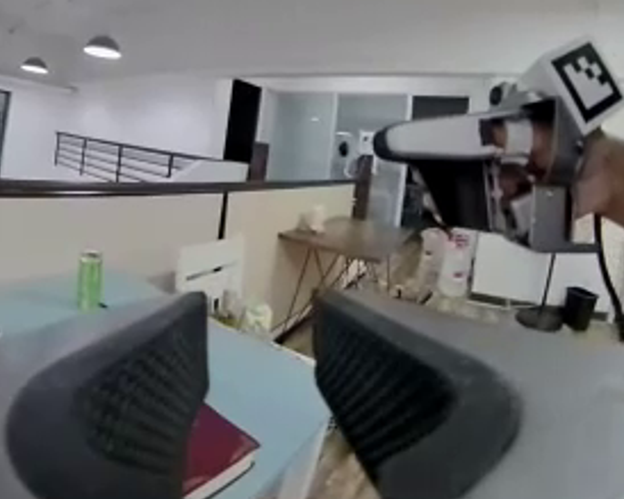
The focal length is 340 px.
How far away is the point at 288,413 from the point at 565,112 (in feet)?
1.981

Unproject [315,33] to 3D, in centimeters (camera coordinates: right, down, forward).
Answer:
(11.7, -248.2, 345.3)

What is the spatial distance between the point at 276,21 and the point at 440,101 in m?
2.935

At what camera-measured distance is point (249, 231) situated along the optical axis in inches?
68.81

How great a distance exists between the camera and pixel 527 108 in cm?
23.2

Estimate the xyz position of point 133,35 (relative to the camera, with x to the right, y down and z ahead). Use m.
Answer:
(-2.954, -3.408, 4.348)

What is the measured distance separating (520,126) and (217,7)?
494.3cm

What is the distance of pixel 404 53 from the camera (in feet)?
10.537

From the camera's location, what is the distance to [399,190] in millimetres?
5516

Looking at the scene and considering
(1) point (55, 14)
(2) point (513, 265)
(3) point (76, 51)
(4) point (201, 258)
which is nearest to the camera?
(4) point (201, 258)

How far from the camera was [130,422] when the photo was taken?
7.6cm

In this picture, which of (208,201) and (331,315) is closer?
(331,315)

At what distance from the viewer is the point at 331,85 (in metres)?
5.432

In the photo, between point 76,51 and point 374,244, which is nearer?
point 374,244

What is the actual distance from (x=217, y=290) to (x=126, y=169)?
509.5 centimetres

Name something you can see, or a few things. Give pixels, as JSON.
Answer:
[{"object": "maroon book", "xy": [219, 450]}]

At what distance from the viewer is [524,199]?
259 mm

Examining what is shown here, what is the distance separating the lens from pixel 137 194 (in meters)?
1.072
